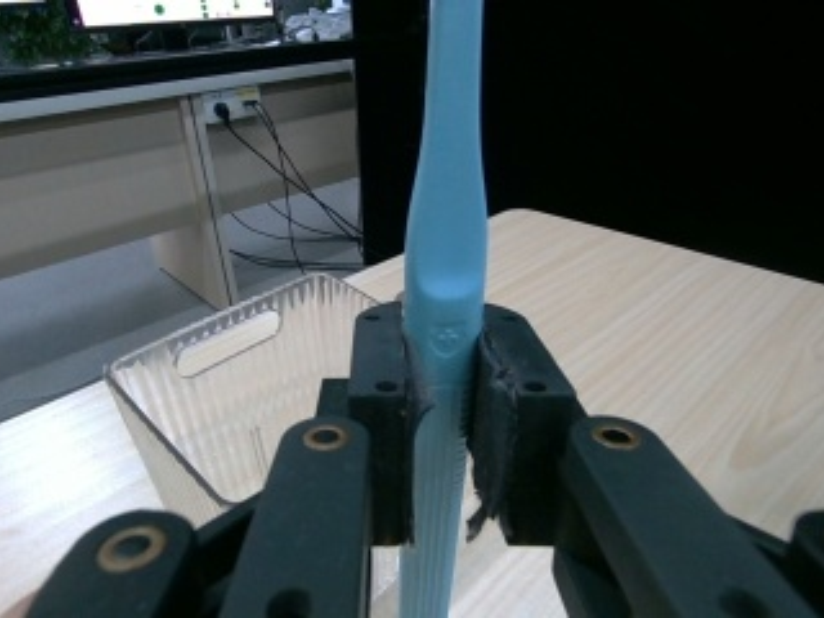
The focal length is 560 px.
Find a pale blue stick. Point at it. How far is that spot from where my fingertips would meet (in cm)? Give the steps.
Where the fingertips would meet: pixel (439, 346), depth ≈ 11.4 cm
Pale blue stick: pixel (446, 225), depth ≈ 8.3 cm
Ahead = object depth − fingertip depth = 8.3 − 11.4 = -3.1 cm
Right of the fingertips ≈ -0.1 cm
Down from the fingertips ≈ -2.0 cm
Total distance = √(ahead² + right² + down²) = √((-3.1)² + (-0.1)² + (-2.0)²) = 3.7 cm
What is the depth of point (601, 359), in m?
0.396
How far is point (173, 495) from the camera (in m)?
0.215
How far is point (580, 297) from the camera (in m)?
0.475
